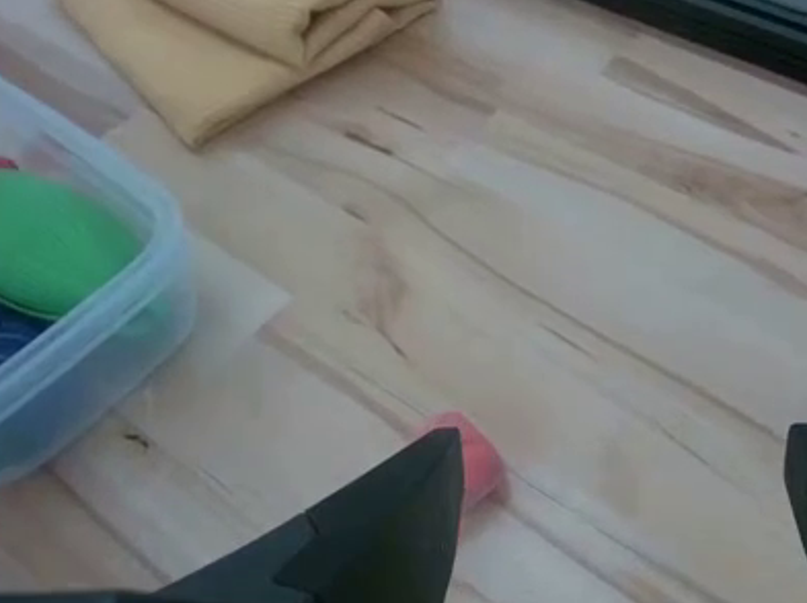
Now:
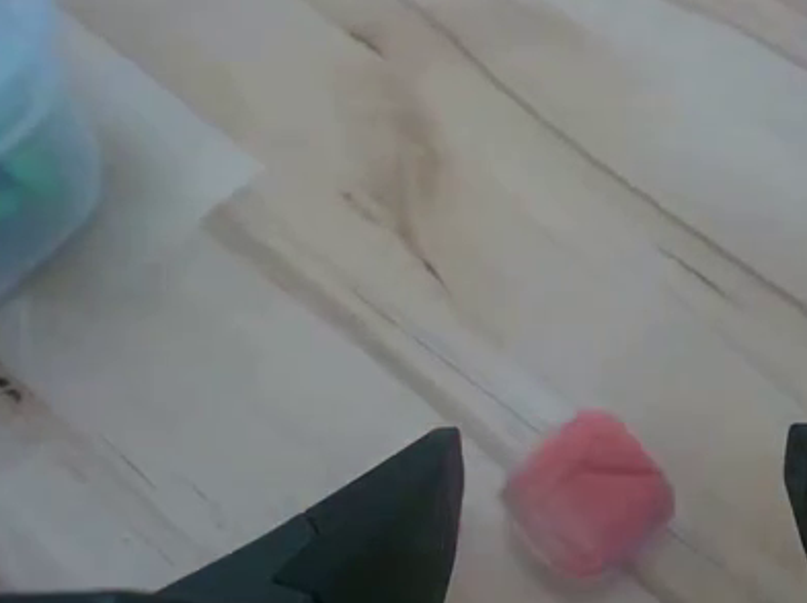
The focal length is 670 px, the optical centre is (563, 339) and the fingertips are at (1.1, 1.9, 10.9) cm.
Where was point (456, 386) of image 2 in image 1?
[415, 419]
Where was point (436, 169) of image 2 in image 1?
[401, 290]
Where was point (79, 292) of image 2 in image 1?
[182, 379]
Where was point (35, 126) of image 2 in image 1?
[168, 284]
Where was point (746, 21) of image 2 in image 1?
[598, 179]
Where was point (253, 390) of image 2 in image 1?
[288, 430]
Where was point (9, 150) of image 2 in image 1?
[153, 299]
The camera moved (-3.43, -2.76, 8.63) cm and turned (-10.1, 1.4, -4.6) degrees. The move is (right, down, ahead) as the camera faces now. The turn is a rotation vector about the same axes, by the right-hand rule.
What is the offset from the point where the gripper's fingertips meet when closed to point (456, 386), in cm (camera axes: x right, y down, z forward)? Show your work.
Same point in image 1: (415, 419)
Lens distortion: small
Corrected for the turn = (415, 419) rotated by (10.1, -1.4, 4.6) degrees = (397, 288)
Parallax in y = 288 − 386 = -98 px
Pixels from centre = 288 − 339 = -51 px
Depth = (focal length × move down − pixels from centre × move ahead) ÷ parallax = (670 × (-2.76) − (-51) × 8.63) ÷ (-98) = (-1849.2 − (-440.13)) ÷ (-98) = -1409.07 ÷ (-98) = 14.4 cm
Right of the camera = (x − centre x) × depth ÷ focal length = (456 − 563) × 14.4 ÷ 670 = -2.3 cm
Down from the camera = (y − centre y) × depth ÷ focal length = (386 − 339) × 14.4 ÷ 670 = 1.0 cm
Offset = (right, down, depth) − fingertips = (-2.3, 1.0, 14.4) − (1.1, 1.9, 10.9) = (-3.4, -0.9, 3.5) cm
Between the fingers? no
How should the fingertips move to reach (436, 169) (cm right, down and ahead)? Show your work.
Same point in image 1: (401, 290)
Lens distortion: small
Corrected for the turn = (401, 290) rotated by (10.1, -1.4, 4.6) degrees = (388, 154)
Parallax in x = 388 − 436 = -48 px
Pixels from centre = 388 − 563 = -175 px
Depth = (focal length × move right − pixels from centre × move ahead) ÷ parallax = (670 × (-3.43) − (-175) × 8.63) ÷ (-48) = (-2298.1 − (-1510.25)) ÷ (-48) = -787.85 ÷ (-48) = 16.4 cm
Right of the camera = (x − centre x) × depth ÷ focal length = (436 − 563) × 16.4 ÷ 670 = -3.1 cm
Down from the camera = (y − centre y) × depth ÷ focal length = (169 − 339) × 16.4 ÷ 670 = -4.2 cm
Offset = (right, down, depth) − fingertips = (-3.1, -4.2, 16.4) − (1.1, 1.9, 10.9) = (-4.2, -6.1, 5.5) cm
Between the fingers? no
